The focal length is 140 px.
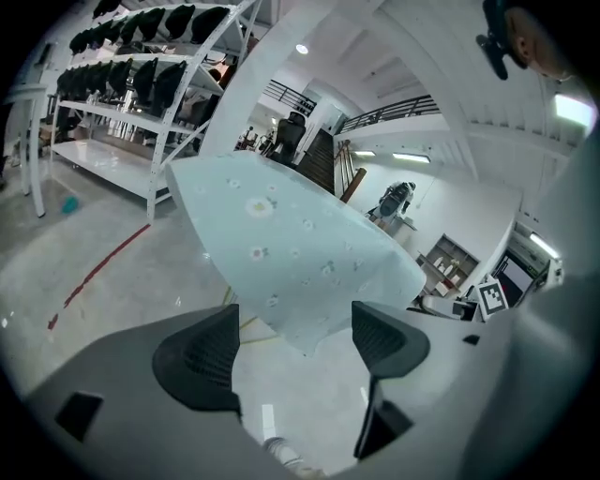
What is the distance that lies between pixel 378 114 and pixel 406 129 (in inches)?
87.89

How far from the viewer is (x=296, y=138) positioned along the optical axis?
181.7cm

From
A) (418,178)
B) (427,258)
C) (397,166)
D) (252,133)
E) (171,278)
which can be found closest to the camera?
(171,278)

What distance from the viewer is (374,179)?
4.38m

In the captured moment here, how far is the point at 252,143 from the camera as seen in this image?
16.648 ft

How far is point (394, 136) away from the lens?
2699 millimetres

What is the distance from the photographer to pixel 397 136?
2596 mm

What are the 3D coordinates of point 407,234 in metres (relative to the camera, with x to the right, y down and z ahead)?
(2.274, -0.076, 2.575)

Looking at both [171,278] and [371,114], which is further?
[371,114]

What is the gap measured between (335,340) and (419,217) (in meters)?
3.40

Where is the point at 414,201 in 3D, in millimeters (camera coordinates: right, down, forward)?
(2872, -932, 2906)

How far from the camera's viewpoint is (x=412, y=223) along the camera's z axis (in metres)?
2.85

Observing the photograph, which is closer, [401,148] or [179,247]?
[179,247]

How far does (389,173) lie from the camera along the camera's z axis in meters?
3.85

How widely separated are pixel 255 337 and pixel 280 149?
2.29 metres

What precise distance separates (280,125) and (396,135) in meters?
2.86

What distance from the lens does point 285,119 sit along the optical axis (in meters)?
1.77
